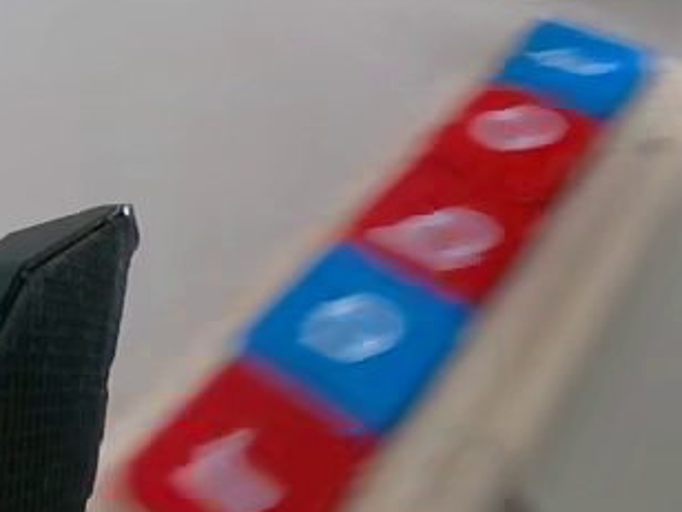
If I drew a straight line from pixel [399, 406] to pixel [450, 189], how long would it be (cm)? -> Roughly 5.3 cm.
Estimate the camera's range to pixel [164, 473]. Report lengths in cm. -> About 14.5 cm.
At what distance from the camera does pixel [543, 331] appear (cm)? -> The camera is 16.6 cm from pixel [543, 331].
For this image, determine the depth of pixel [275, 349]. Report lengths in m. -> The camera is 0.158 m from pixel [275, 349].
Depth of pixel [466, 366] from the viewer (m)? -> I'd estimate 0.160 m.
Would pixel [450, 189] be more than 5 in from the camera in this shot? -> yes
